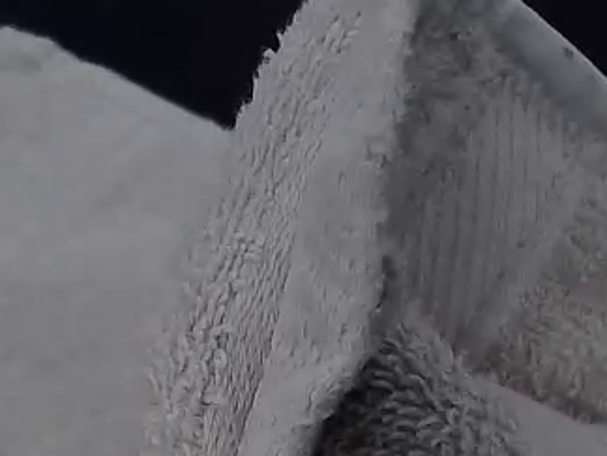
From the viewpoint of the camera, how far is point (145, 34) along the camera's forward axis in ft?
1.057

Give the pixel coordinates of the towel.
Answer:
(6, 233)

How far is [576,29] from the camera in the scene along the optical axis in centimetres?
28.5

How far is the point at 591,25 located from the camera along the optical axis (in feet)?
0.934

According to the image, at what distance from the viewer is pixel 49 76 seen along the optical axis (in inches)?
11.46

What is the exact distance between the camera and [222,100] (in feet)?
0.974

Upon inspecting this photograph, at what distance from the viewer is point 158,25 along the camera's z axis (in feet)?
1.059

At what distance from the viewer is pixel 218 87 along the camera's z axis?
301 millimetres
